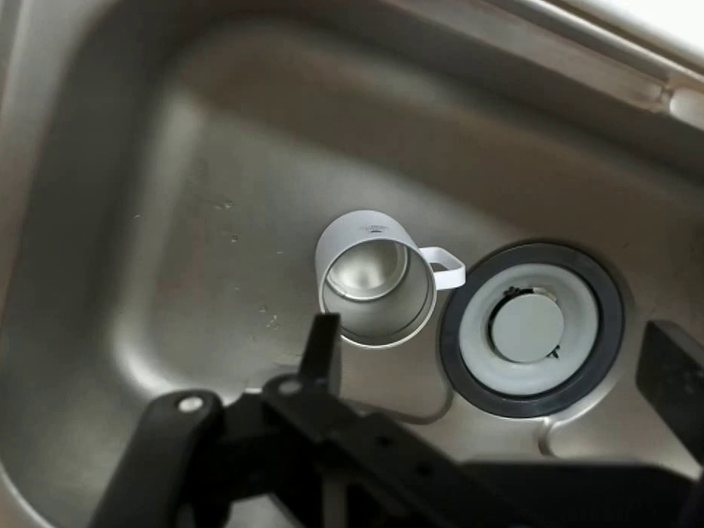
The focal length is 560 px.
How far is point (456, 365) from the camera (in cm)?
55.0
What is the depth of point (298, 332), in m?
0.50
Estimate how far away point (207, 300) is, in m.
0.48
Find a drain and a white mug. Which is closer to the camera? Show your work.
Drain: pixel (533, 315), depth ≈ 55.6 cm
White mug: pixel (377, 279), depth ≈ 49.1 cm
Compare the depths: 49.1 < 55.6
Answer: white mug
